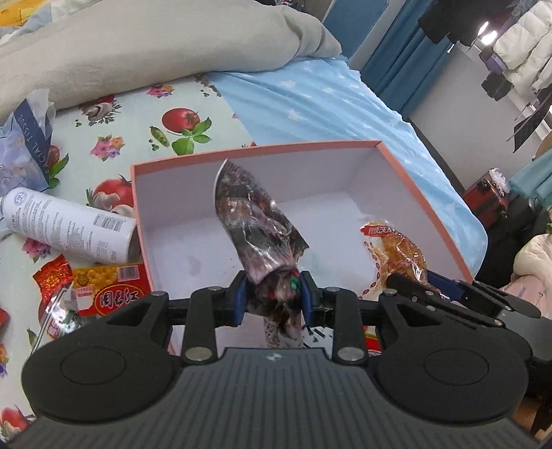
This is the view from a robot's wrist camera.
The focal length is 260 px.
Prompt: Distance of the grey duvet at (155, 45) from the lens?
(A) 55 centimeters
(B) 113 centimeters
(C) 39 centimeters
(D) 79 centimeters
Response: C

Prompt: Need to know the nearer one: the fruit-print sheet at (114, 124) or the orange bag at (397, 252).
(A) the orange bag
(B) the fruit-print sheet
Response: A

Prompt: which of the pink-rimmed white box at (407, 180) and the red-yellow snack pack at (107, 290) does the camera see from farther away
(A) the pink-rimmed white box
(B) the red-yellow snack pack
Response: A

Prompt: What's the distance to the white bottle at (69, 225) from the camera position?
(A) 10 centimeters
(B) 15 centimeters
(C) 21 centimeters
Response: C

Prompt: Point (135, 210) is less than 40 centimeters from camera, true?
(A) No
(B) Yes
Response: B

